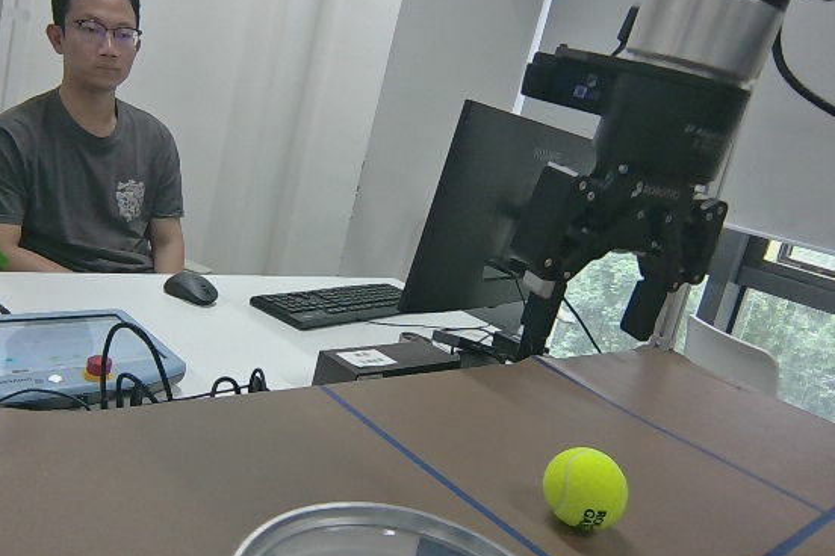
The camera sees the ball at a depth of 0.582 m.
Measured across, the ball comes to 0.067 m.
